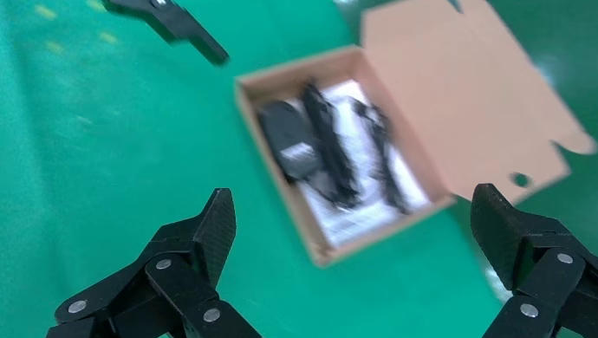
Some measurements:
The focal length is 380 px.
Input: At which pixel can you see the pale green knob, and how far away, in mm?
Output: I'd need a view that shows the pale green knob, and this one doesn't.
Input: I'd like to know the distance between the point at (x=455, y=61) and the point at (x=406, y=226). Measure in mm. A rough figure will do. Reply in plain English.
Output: Looks like 269 millimeters.
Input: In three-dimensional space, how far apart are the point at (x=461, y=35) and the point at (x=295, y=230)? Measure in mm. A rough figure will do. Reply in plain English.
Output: 404 millimeters or so.
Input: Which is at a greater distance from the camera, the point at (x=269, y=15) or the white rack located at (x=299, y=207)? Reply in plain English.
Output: I can't see the white rack here.
